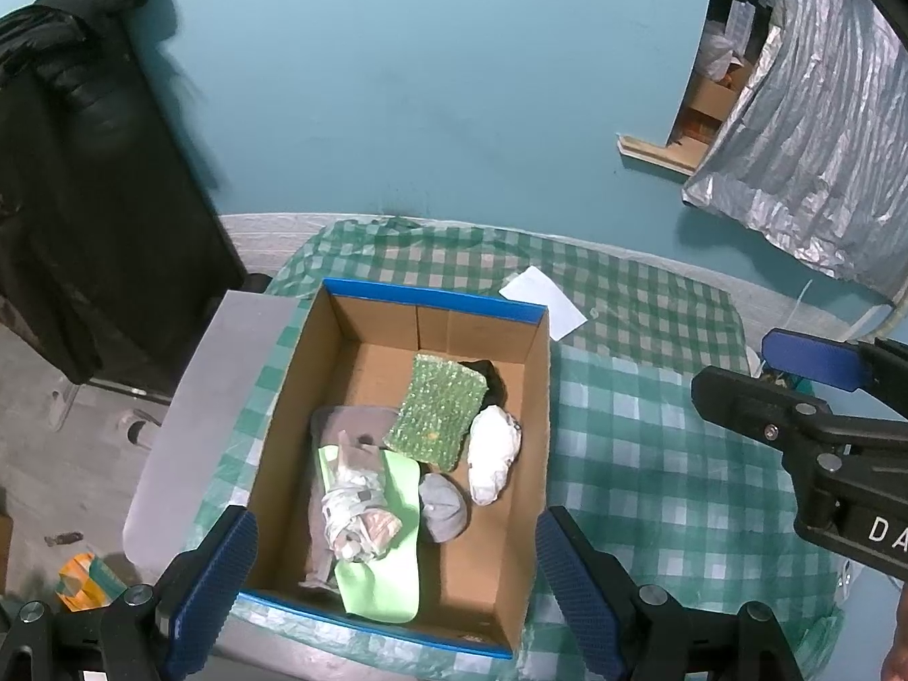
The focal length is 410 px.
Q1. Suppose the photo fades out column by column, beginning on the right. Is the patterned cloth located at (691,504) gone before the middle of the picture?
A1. yes

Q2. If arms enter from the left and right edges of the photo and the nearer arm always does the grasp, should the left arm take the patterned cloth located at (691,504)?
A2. no

